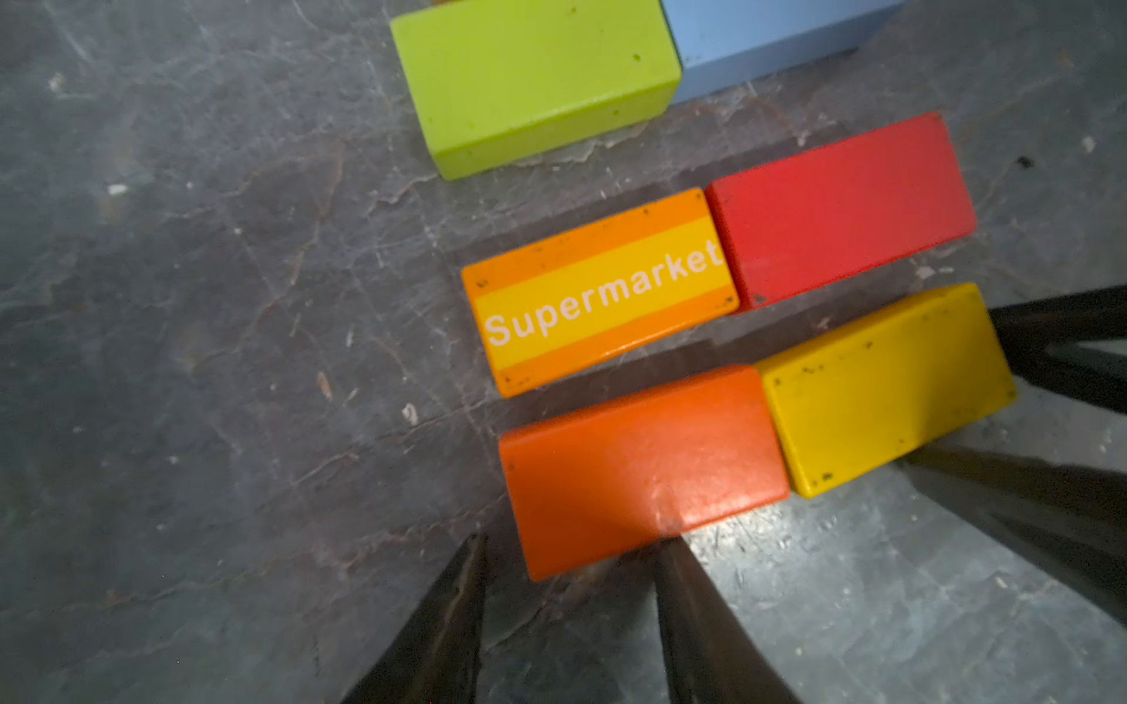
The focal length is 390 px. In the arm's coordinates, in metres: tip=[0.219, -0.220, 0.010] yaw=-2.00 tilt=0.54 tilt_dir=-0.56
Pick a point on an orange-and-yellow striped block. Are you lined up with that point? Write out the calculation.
Orange-and-yellow striped block: at (600, 292)
Spot straight below the gripper: (568, 563)
Offset right in the image ~ 0.007 m
Offset up in the image ~ 0.060 m
Image right, in the arm's axes = (cos(yaw), sin(yaw)) = (cos(-2.00), sin(-2.00)) = (-0.416, -0.909)
Image up, in the arm's axes = (-sin(yaw), cos(yaw)) = (0.909, -0.416)
Move = offset right * image right + offset up * image up = 0.007 * (-0.416, -0.909) + 0.060 * (0.909, -0.416) = (0.052, -0.031) m
Target = tip + move = (0.219, -0.220) + (0.052, -0.031) = (0.271, -0.251) m
Length of the move = sqrt(0.052**2 + (-0.031)**2) = 0.061 m
Lined up (within 0.02 m)? 0.061 >= 0.02, so no
